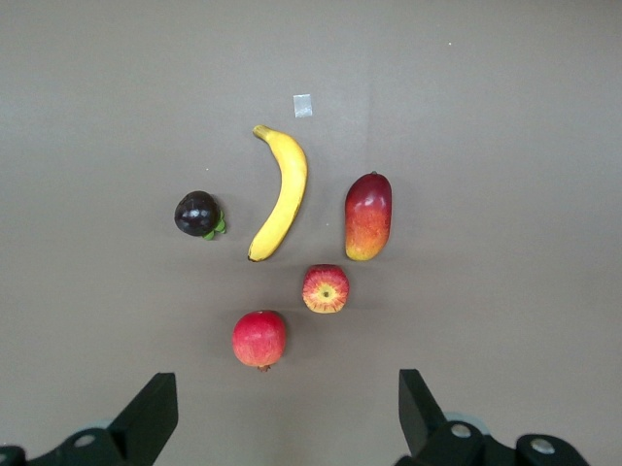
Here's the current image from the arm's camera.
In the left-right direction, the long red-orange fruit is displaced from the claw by eight centimetres to the right.
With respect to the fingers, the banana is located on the left.
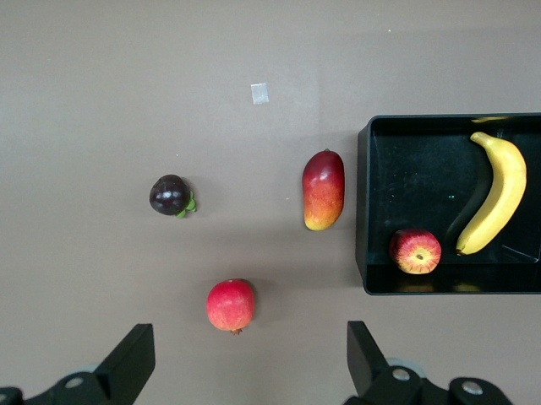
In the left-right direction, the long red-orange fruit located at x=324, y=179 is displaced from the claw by eight centimetres to the right.
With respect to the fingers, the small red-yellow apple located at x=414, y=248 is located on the right.
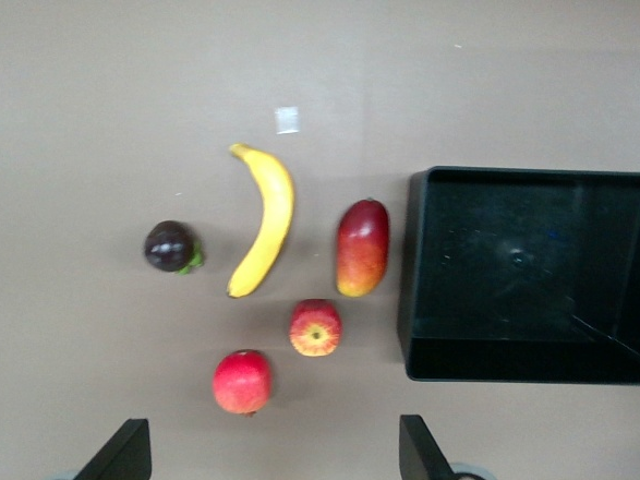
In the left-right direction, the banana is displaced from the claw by three centimetres to the left.
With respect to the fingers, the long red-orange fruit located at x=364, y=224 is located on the right.
